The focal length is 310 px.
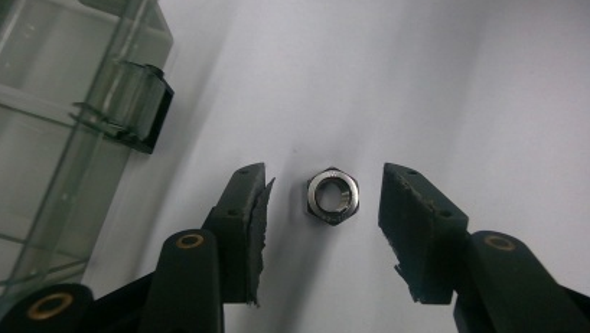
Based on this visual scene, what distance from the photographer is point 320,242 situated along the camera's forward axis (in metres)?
0.131

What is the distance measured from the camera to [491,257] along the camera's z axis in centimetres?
6.2

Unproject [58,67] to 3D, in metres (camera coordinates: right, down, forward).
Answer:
(-0.095, -0.040, 0.126)

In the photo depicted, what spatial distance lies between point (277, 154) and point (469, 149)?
0.090 m

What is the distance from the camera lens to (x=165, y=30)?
0.123 meters

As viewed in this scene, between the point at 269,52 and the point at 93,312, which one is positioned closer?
the point at 93,312

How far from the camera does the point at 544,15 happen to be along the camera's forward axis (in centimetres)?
16.1

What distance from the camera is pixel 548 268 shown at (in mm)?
144

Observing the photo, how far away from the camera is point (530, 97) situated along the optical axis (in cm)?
15.4

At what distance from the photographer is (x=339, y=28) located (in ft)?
0.476

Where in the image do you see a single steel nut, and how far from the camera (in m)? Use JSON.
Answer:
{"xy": [333, 196], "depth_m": 0.130}

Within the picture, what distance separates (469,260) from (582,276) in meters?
0.131

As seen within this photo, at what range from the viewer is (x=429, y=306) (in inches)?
5.26

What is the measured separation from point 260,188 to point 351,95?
0.234 ft

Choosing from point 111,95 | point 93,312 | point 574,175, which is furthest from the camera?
point 574,175

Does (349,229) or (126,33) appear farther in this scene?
(349,229)

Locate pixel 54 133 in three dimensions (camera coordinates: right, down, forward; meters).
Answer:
(-0.095, -0.013, 0.123)

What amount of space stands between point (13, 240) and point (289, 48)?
13.2 cm
